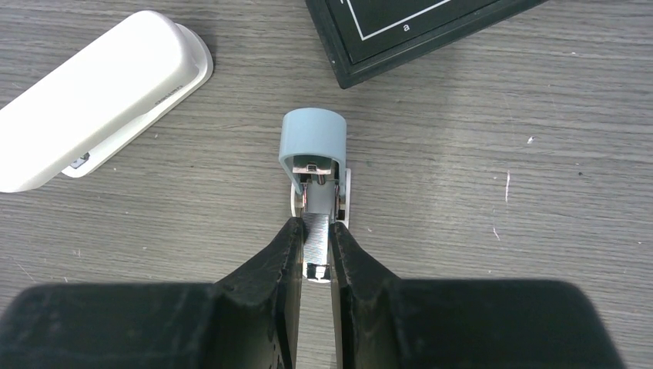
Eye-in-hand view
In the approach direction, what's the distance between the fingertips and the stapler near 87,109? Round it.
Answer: 3 cm
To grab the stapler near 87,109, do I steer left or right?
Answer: left
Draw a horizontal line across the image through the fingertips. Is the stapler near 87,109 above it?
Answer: yes
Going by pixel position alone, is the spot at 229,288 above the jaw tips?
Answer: no
